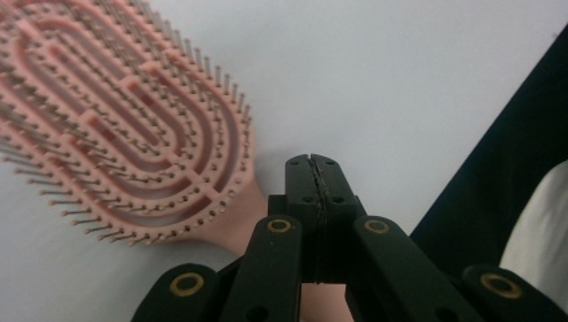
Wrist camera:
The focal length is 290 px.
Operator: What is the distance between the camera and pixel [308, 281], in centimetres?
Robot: 8.1
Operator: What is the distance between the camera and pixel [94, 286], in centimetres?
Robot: 11.3
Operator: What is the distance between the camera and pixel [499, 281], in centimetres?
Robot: 5.7
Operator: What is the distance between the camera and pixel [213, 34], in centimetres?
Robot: 13.5
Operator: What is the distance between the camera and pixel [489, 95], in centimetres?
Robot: 15.1
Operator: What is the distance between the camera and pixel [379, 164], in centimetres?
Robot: 13.7
